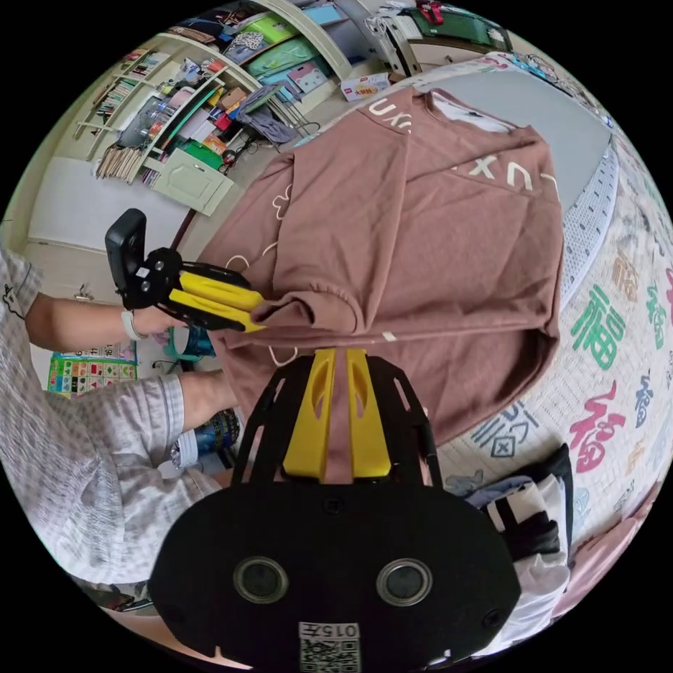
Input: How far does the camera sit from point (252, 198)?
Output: Roughly 34.8 centimeters from the viewpoint.
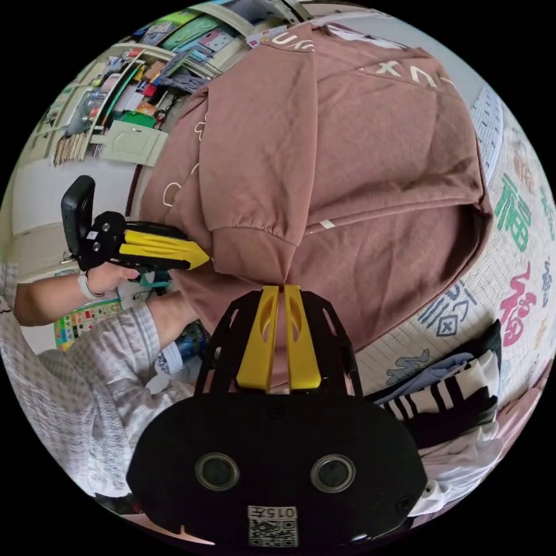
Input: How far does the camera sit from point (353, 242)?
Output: Roughly 14.8 centimeters from the viewpoint.
